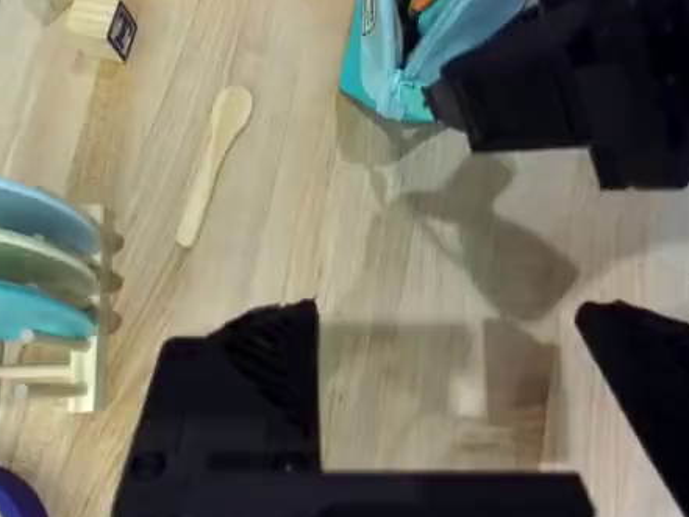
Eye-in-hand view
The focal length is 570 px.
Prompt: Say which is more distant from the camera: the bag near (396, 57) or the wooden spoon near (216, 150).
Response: the wooden spoon

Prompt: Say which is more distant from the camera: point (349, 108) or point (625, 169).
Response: point (349, 108)

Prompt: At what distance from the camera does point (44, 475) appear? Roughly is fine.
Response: 329 millimeters

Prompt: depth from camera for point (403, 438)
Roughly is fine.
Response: 327 millimeters

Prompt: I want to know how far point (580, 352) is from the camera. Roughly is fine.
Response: 333 millimeters

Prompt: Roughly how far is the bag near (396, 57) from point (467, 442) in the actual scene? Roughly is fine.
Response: 218 millimeters

